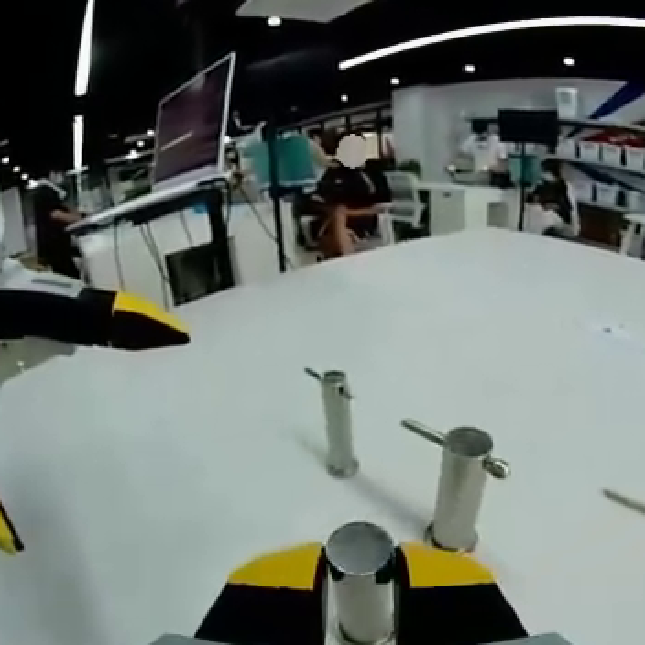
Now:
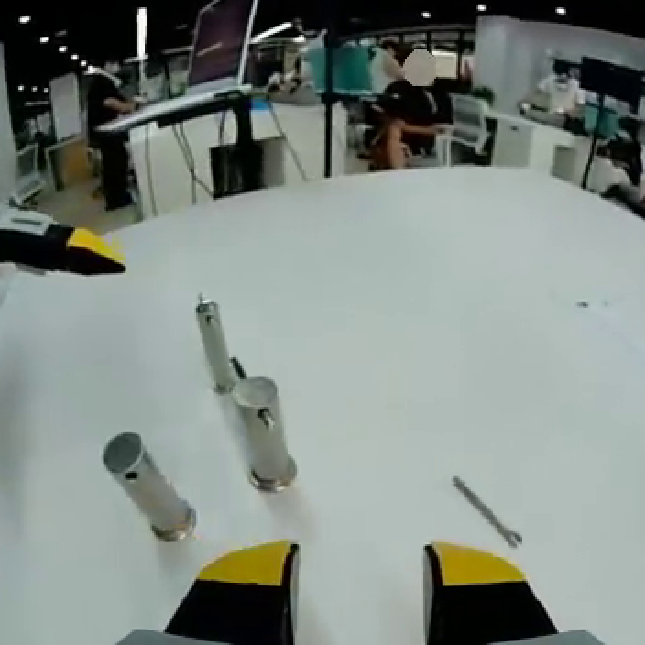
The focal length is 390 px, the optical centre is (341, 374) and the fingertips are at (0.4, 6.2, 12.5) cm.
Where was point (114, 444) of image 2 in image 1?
[340, 536]
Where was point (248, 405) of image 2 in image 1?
[464, 459]
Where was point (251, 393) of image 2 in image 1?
[471, 443]
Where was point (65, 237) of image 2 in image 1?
[107, 300]
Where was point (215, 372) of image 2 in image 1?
[331, 455]
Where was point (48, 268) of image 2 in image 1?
[83, 343]
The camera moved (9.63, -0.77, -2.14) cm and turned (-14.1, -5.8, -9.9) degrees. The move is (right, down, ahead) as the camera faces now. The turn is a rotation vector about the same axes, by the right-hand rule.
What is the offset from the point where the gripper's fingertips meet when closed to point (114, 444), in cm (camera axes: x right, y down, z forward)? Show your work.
Same point in image 1: (340, 536)
Lens distortion: too large to triangulate
Estimated depth ≈ 13.6 cm
Right of the camera ≈ -9.2 cm
Down from the camera ≈ 2.8 cm
Offset = (right, down, depth) - fingertips = (-9.2, 2.8, 13.6) - (0.4, 6.2, 12.5) = (-9.6, -3.4, 1.1) cm
Between the fingers? no
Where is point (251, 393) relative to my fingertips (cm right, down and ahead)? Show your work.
Same point in image 1: (471, 443)
Lens distortion: small
Corrected for the turn = (471, 443) rotated by (14.1, 5.8, 9.9) degrees = (507, 373)
Parallax in x = 507 - 251 = 256 px
Pixels from centre = 507 - 341 = 166 px
Depth = (focal length · move right - pixels from centre · move ahead) / parallax = (390 · 9.63 - 166 · (-2.14)) / 256 = (3755.7 - (-355.24)) / 256 = 4110.94 / 256 = 16.1 cm
Right of the camera = (x - centre x) · depth / focal length = (251 - 341) · 16.1 / 390 = -3.7 cm
Down from the camera = (y - centre y) · depth / focal length = (393 - 374) · 16.1 / 390 = 0.8 cm
Offset = (right, down, depth) - fingertips = (-3.7, 0.8, 16.1) - (0.4, 6.2, 12.5) = (-4.1, -5.4, 3.6) cm
Between the fingers? no
